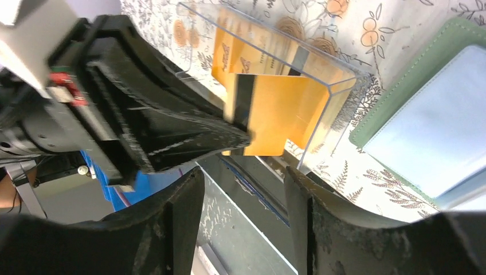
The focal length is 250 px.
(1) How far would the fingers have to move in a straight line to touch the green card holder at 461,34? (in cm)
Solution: 15.1
